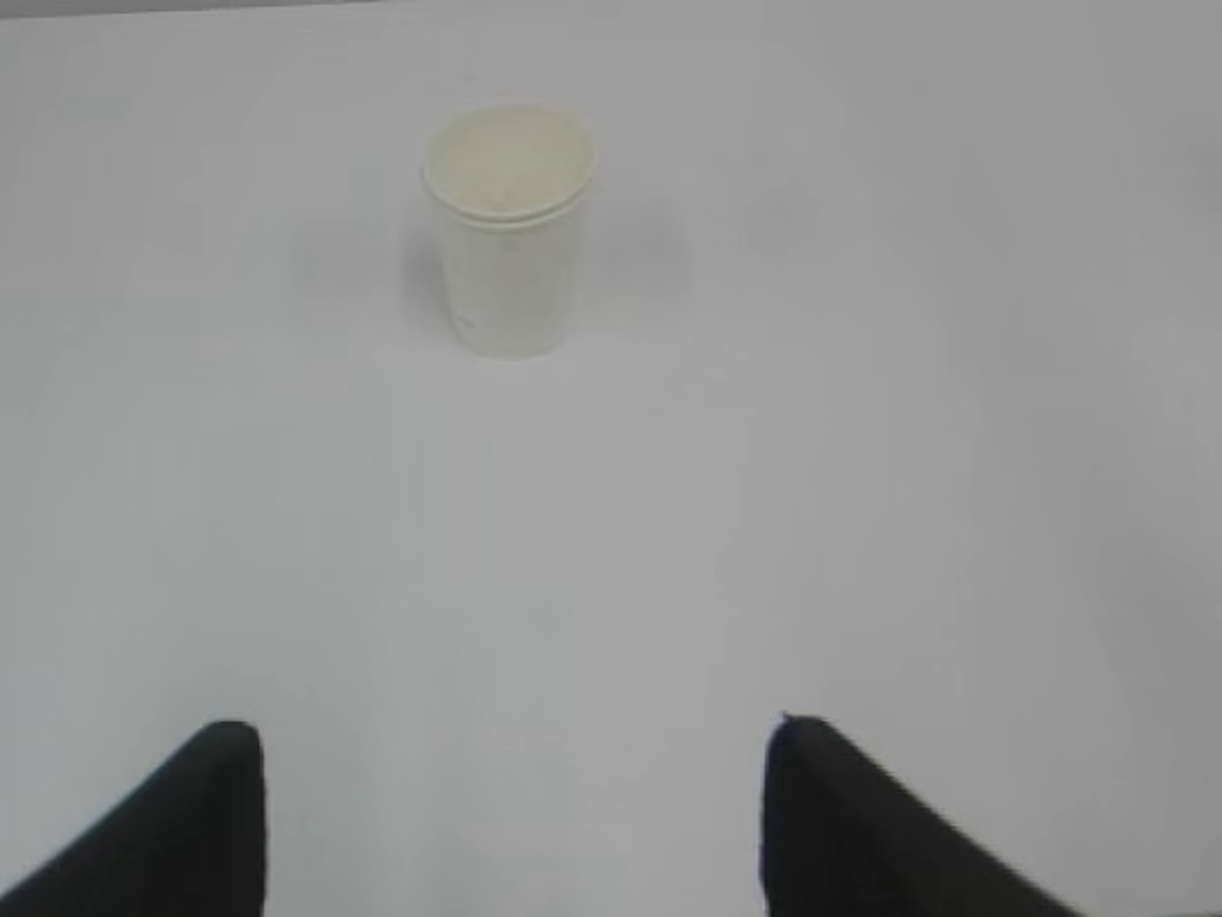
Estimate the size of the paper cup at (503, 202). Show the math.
Actual span ≈ 9.9 cm
Endpoints: (480, 354), (518, 104)
Span in the image = sqrt((518 - 480)^2 + (354 - 104)^2) = 253 px
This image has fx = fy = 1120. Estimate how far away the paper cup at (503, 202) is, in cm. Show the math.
Depth = focal length * actual span / span in the image = 1120 * 9.9 / 253 = 43.8 cm
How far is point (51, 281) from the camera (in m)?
0.497
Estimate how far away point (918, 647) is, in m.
0.365
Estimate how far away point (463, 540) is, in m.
0.401
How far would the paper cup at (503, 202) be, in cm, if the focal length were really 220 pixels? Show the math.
Depth = focal length * actual span / span in the image = 220 * 9.9 / 253 = 8.6 cm
